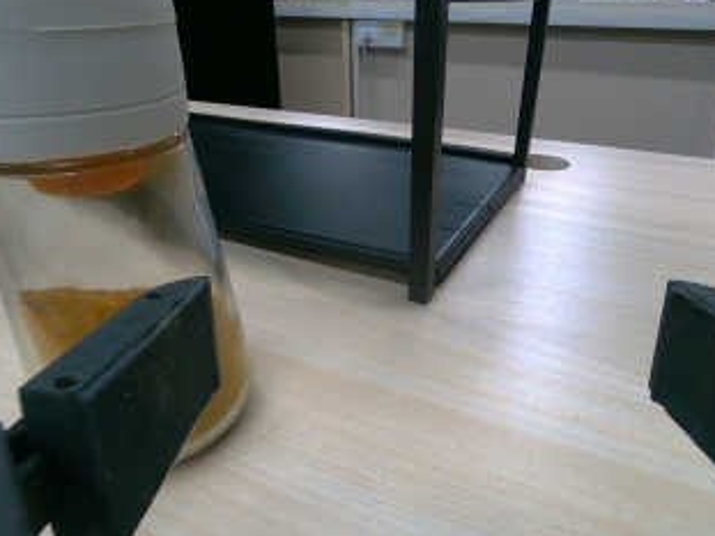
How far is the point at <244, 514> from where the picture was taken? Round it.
17 centimeters
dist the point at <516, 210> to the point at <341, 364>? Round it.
23 centimeters
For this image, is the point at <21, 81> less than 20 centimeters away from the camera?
yes
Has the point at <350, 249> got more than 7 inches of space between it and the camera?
yes
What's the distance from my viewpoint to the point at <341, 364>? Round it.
23 centimeters
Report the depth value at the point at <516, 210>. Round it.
39 centimeters
